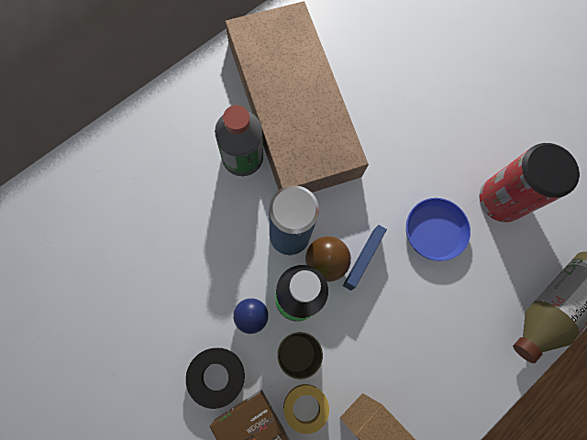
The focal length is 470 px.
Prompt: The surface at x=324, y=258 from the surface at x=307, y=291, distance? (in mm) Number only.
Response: 111

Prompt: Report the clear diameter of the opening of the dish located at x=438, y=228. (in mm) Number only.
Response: 82

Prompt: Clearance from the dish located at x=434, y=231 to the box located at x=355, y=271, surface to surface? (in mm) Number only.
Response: 30

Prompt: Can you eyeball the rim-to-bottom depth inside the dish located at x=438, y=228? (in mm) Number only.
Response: 16

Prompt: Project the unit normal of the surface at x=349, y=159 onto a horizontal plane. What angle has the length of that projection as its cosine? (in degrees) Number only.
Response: 90

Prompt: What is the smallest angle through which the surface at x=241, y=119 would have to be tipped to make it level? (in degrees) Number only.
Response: 1

